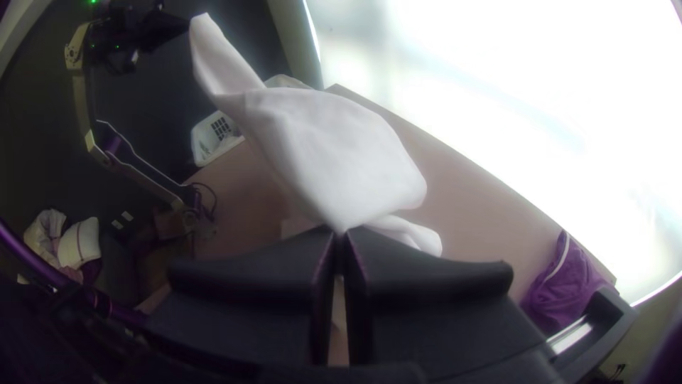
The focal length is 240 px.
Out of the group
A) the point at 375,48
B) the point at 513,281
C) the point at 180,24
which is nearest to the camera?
the point at 180,24

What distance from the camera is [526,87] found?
478mm

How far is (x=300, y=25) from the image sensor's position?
48.28 inches

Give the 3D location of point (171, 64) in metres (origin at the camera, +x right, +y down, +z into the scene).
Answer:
(-0.994, -0.577, 1.085)

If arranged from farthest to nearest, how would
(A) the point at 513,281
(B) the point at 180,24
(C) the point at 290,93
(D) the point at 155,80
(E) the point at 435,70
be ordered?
(D) the point at 155,80 > (E) the point at 435,70 > (A) the point at 513,281 > (B) the point at 180,24 > (C) the point at 290,93

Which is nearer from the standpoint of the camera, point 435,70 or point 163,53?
point 435,70

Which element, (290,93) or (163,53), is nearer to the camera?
(290,93)

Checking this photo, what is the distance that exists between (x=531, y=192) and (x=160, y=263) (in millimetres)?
2272

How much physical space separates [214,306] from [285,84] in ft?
3.84

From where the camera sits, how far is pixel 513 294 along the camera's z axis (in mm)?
348

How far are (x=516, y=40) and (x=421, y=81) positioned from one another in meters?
0.39

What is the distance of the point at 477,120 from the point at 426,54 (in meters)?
0.27

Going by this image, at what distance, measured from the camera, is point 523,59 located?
1.450 feet

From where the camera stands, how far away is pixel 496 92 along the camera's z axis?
1.863ft

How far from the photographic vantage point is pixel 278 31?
60.63 inches

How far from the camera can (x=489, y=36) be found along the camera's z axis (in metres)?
0.49

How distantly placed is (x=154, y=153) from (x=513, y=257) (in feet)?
6.02

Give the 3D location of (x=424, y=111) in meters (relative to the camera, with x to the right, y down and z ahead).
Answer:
(0.308, -0.192, 0.859)

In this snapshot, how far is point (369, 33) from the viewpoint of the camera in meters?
0.86

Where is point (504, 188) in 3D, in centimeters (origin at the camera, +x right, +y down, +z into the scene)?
(40.9, 6.3, 51.2)

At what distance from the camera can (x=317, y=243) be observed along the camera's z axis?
2.83 inches

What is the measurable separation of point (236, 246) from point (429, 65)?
793 millimetres

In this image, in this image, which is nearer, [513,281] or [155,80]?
[513,281]
